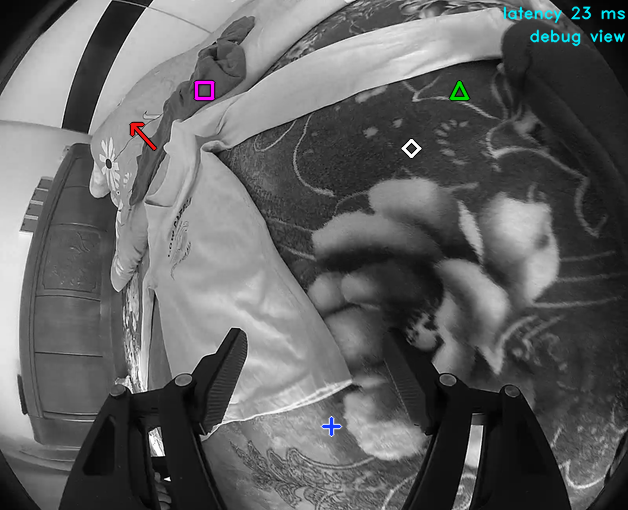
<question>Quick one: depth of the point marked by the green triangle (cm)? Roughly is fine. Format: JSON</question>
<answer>{"estimate_cm": 10}</answer>
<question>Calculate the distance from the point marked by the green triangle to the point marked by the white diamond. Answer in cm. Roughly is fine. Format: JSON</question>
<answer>{"estimate_cm": 6}</answer>
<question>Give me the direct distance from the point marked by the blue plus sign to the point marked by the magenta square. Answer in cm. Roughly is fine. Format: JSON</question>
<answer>{"estimate_cm": 45}</answer>
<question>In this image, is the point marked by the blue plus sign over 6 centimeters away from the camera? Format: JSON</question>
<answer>{"estimate": true}</answer>
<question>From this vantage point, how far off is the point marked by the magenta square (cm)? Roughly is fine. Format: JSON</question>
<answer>{"estimate_cm": 28}</answer>
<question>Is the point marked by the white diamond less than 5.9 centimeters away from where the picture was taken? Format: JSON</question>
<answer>{"estimate": false}</answer>
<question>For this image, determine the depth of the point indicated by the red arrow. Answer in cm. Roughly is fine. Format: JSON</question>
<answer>{"estimate_cm": 60}</answer>
